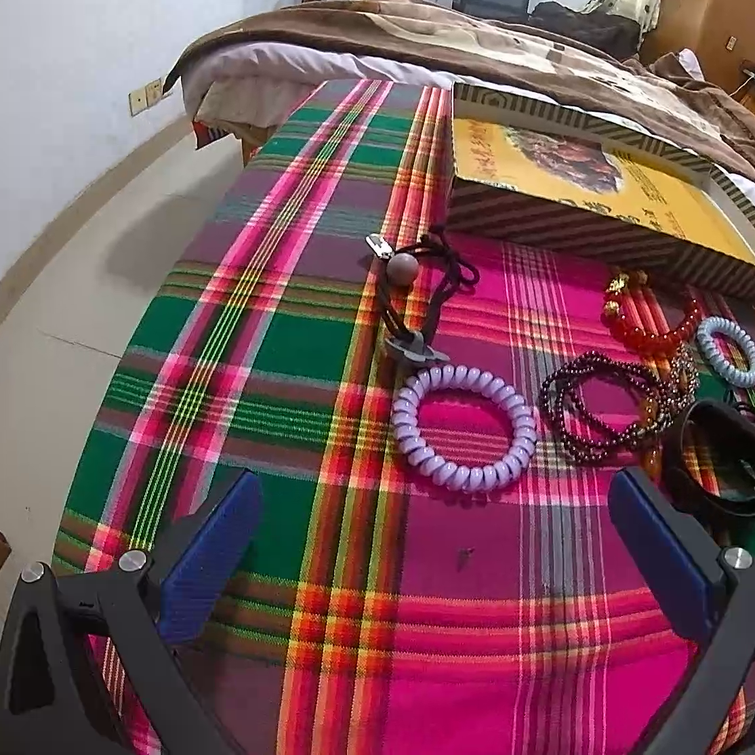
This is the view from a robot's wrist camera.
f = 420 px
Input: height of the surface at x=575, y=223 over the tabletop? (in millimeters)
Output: 24 millimeters
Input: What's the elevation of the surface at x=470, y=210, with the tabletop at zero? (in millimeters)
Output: 17 millimeters
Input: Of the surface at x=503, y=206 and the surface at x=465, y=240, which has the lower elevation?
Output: the surface at x=465, y=240
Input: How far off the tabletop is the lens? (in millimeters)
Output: 135 millimeters
